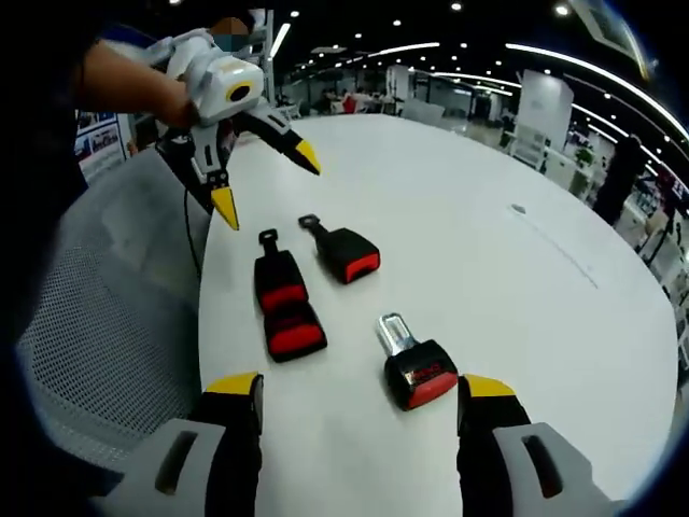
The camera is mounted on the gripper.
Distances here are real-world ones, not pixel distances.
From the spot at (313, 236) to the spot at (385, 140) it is 657 mm.
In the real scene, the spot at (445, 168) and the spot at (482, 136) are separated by 4483 mm, point to point.
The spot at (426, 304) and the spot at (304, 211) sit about 253 mm from each other.
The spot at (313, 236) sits 320 mm from the camera.
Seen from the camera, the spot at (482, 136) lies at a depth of 3513 mm.
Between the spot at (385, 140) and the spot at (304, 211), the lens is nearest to the spot at (304, 211).
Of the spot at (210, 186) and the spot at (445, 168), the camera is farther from the spot at (445, 168).
